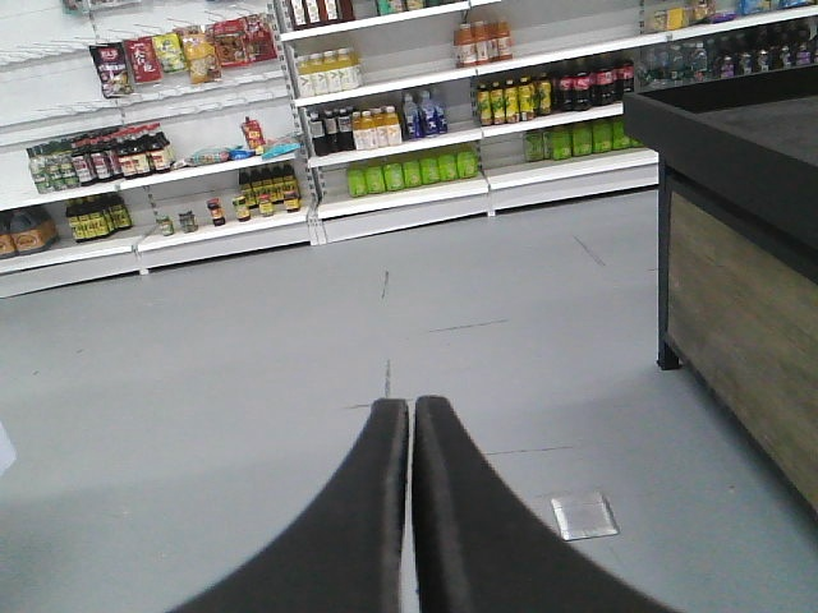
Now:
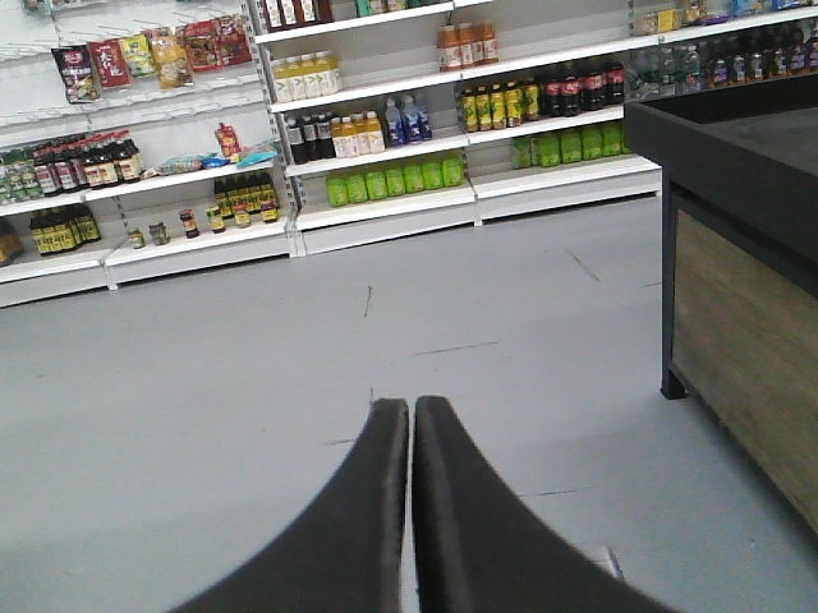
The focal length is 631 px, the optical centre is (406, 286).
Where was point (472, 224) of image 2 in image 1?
[485, 214]
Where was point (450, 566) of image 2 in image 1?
on the gripper
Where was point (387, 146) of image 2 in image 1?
[405, 139]
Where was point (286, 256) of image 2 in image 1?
[308, 243]
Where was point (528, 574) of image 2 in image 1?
on the gripper
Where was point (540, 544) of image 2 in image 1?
on the gripper
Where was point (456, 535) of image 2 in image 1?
on the gripper
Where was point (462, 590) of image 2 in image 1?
on the gripper
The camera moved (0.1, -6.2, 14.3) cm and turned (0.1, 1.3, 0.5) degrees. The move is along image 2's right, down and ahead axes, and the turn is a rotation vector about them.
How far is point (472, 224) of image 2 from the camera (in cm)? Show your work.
Match in image 1: (485, 214)
Lens distortion: small
With the camera's turn undone = (485, 214) rotated by (-0.1, -1.3, -0.5) degrees = (470, 215)
Disparity in y = 215 − 224 = -9 px, too small to triangulate
Estimated depth ≈ 320.9 cm
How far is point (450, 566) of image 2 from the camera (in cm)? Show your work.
Match in image 1: it moves with the camera, so can't triangulate
Estimated depth ≈ 7.8 cm
